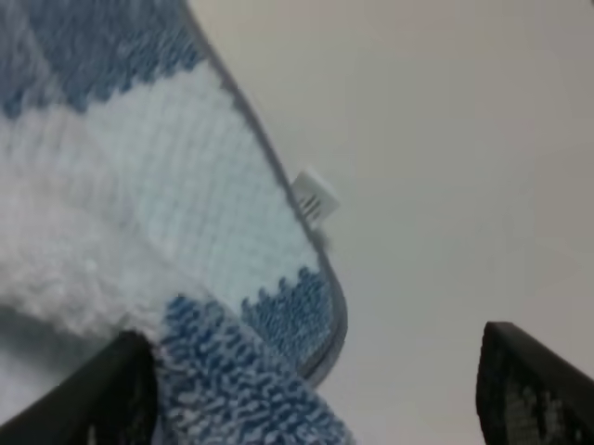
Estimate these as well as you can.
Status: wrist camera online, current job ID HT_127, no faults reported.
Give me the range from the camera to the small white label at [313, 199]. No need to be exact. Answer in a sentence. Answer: It's roughly 22 cm from the lens.
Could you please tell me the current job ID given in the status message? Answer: The current job ID is HT_127.
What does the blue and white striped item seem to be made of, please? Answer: Soft, textured fabric
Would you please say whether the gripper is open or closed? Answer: The gripper appears to be open.
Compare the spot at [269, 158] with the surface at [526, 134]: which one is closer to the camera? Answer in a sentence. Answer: That would be the spot at [269, 158].
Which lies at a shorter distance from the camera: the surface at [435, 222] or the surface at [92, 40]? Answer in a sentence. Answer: The surface at [92, 40] is closer to the camera.
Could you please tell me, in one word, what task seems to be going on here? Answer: Folding
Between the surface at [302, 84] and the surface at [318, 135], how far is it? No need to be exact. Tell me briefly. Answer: About 2 cm, straight-line.
